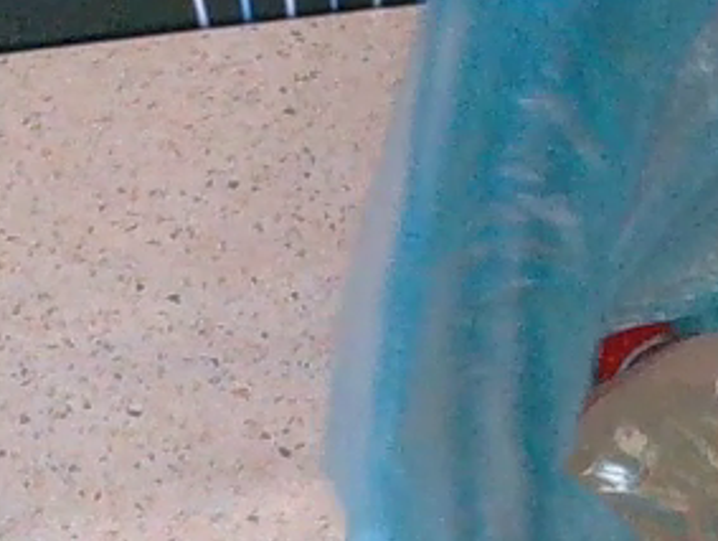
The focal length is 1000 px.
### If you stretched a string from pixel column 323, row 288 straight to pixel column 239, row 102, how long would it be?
Estimated: 8.8 cm.

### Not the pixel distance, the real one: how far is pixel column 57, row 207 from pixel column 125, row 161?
Approximately 3.2 cm.

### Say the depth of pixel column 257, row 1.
42.0 cm.

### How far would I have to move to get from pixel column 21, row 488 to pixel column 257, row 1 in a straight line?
Close to 21.4 cm.

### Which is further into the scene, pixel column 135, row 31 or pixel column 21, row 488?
Looks like pixel column 135, row 31.

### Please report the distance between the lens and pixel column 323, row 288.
Roughly 38.7 cm.

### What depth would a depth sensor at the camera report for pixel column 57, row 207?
The depth is 40.0 cm.

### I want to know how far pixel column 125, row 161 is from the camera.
40.7 cm.

